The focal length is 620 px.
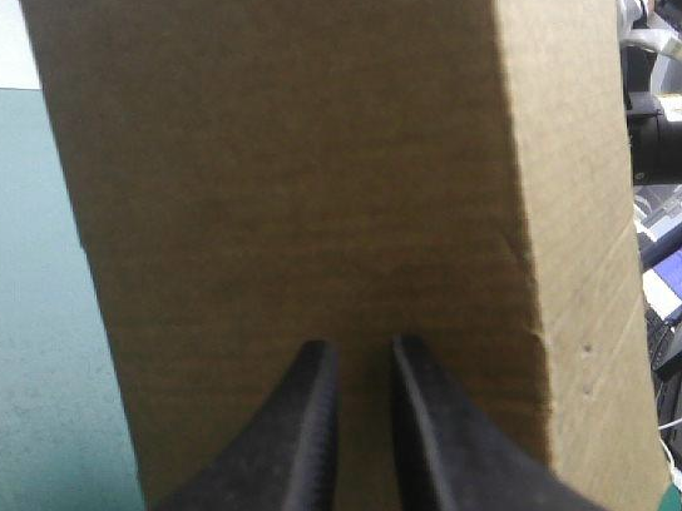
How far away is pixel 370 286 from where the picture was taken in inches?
4.74

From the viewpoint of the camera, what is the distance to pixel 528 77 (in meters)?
0.111

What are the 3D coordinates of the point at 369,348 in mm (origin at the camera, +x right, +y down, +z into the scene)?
(6, 19, 124)

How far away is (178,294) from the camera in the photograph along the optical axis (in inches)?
5.55

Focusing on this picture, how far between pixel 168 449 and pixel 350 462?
0.162 feet

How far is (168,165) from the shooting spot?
132 millimetres

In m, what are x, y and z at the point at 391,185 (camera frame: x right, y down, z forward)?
(0.009, -0.013, 0.113)

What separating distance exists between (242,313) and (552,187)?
0.228 ft

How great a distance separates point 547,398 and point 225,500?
6.7cm

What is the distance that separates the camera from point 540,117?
117 mm

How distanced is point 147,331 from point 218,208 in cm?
3.8

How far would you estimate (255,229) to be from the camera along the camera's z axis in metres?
0.128

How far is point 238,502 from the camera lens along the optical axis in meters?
0.069

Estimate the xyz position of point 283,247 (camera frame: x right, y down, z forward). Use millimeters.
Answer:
(-12, -2, 126)

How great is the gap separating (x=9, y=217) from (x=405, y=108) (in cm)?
48.4

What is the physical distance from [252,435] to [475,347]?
4.8 cm

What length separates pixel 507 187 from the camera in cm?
10.5

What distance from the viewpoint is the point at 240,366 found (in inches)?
5.48
